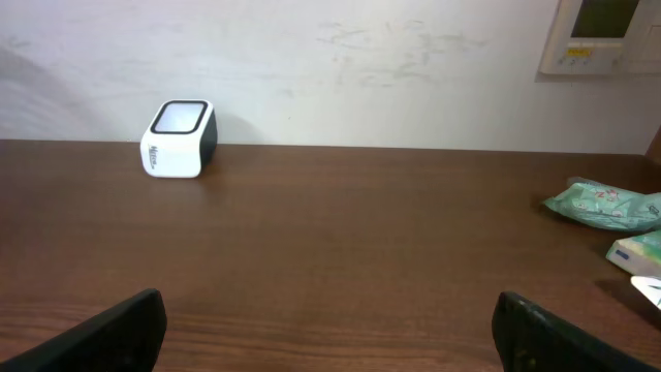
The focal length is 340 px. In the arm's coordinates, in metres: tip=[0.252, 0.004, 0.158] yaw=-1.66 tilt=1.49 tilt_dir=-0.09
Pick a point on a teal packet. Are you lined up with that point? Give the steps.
Teal packet: at (611, 208)
Spot straight below the gripper: below the picture
Gap right in the picture ≈ 0.329 m
Gap up in the picture ≈ 0.262 m
Picture right, in the arm's axes = (cos(yaw), sin(yaw)) = (cos(-1.66), sin(-1.66)) = (-0.089, -0.996)
Picture up, in the arm's axes = (-sin(yaw), cos(yaw)) = (0.996, -0.089)
Move = gap right · picture right + gap up · picture up = 0.329 · (-0.089, -0.996) + 0.262 · (0.996, -0.089) = (0.232, -0.351) m
Target = tip + move = (0.252, 0.004) + (0.232, -0.351) = (0.484, -0.347) m
Length of the move = √(0.232² + (-0.351)²) = 0.421 m
Lined up (within 0.02 m)? 0.421 ≥ 0.02, so no
